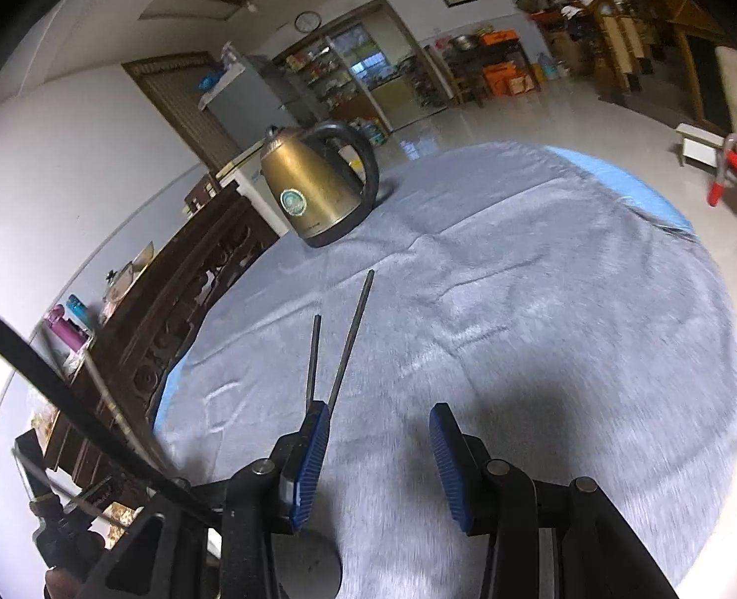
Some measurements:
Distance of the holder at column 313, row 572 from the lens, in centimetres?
The camera is 13.9 centimetres from the holder at column 313, row 572.
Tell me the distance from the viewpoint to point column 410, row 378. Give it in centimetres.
About 24.3 centimetres from the camera.
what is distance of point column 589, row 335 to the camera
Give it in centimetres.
About 17.6 centimetres.
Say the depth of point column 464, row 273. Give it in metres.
0.292 metres or so.
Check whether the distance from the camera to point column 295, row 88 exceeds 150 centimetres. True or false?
true
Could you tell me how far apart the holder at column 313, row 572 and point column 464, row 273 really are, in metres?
Looks like 0.290 metres.
